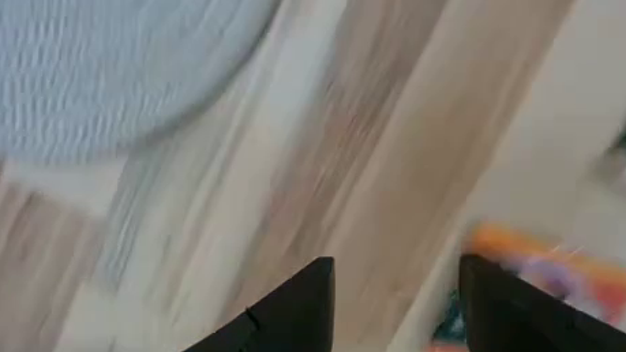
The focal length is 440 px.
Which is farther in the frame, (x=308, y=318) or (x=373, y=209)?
(x=373, y=209)

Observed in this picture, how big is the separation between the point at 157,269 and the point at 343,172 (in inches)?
3.45

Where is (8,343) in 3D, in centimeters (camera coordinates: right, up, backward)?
(-13.1, -7.3, -20.1)

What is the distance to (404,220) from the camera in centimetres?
17.8

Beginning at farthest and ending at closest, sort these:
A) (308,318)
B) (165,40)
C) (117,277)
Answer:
(117,277)
(165,40)
(308,318)

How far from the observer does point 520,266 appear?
176 mm

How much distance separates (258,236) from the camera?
184 millimetres

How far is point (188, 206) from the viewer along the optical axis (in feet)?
0.605

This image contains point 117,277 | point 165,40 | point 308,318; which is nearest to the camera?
point 308,318

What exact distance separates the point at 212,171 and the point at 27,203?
3.01 inches

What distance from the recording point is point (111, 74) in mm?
171

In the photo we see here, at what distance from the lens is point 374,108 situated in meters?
0.172

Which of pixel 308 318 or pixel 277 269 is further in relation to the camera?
pixel 277 269

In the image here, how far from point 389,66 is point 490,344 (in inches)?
4.54

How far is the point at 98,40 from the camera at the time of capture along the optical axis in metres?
0.170

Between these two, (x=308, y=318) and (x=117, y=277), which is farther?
(x=117, y=277)

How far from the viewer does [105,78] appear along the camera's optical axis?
0.564 ft

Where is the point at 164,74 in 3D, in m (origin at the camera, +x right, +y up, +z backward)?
(-0.054, 0.037, -0.170)

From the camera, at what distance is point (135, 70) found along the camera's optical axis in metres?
0.171

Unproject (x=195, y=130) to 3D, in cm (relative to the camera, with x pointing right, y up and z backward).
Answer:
(-4.5, 1.8, -17.9)

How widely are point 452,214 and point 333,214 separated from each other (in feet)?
0.159

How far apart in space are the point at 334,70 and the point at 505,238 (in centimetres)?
9.7

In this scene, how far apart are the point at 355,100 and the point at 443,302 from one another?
9.2cm
